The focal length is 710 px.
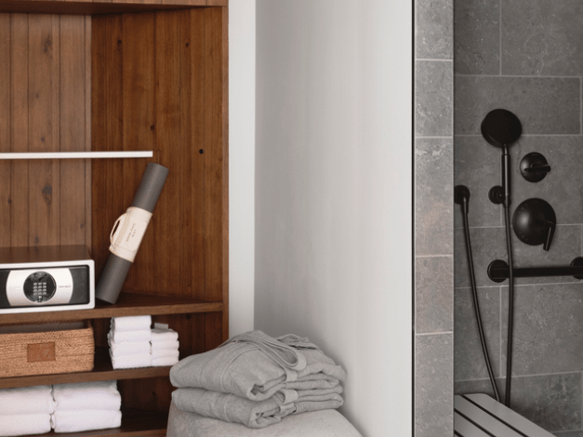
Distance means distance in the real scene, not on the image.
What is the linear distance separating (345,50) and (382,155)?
15.8 inches

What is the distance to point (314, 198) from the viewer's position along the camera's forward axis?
238 cm

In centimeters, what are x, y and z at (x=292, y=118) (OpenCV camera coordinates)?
(0, -37, 259)

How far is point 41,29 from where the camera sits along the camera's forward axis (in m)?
3.14

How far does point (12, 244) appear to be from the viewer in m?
3.18

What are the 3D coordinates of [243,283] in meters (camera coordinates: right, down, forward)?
(-0.22, 0.29, 3.20)

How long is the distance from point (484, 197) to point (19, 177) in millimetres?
2030

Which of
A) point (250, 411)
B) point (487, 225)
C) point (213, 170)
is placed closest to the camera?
point (250, 411)

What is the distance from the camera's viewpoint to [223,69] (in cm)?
294

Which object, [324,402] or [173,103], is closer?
[324,402]

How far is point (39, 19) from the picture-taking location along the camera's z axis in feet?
10.3

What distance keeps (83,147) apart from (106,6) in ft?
2.15

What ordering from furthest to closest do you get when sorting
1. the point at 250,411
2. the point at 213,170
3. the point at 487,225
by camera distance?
1. the point at 213,170
2. the point at 487,225
3. the point at 250,411

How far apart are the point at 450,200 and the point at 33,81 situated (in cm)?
216

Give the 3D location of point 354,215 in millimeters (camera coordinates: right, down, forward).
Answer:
(181, -10, 2036)

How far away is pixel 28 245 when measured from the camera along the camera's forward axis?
321 cm

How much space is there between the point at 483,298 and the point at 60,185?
1.94 metres

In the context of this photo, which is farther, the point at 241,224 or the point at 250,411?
the point at 241,224

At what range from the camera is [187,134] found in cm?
305

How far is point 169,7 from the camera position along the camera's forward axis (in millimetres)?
2979

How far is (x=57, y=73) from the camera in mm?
3177

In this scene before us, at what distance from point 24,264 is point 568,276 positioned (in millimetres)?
1986
